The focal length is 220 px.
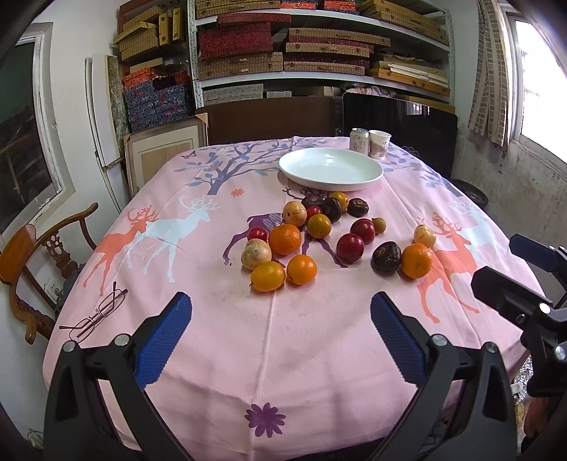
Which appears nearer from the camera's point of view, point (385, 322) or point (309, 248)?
point (385, 322)

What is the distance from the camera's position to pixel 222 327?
219 mm

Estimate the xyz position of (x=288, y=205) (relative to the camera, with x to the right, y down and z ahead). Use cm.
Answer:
(1.4, -4.5, 35.0)

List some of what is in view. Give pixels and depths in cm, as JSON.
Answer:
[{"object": "pink tablecloth", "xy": [269, 354], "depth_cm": 19.2}, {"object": "paper cup", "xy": [378, 142], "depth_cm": 58.4}, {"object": "can", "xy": [358, 139], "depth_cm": 59.2}, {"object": "white plate", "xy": [330, 169], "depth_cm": 54.2}, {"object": "fruits", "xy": [319, 233], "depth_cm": 32.2}]

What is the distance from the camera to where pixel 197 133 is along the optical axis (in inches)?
47.59

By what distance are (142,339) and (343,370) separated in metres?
0.179

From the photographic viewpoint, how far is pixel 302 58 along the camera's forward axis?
1045mm

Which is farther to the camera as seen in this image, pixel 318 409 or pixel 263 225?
pixel 263 225

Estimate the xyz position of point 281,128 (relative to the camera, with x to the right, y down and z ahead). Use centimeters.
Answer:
(0.7, -67.0, 127.2)

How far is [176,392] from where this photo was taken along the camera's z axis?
0.150 meters

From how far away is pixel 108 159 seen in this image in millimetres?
1092

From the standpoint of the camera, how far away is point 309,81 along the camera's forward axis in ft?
4.001

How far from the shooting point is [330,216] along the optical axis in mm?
356

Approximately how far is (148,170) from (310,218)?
1397 mm

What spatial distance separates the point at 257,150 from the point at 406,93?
1.372 m

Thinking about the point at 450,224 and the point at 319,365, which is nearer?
the point at 319,365

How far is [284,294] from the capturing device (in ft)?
0.839

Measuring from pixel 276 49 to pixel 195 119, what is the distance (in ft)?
2.269
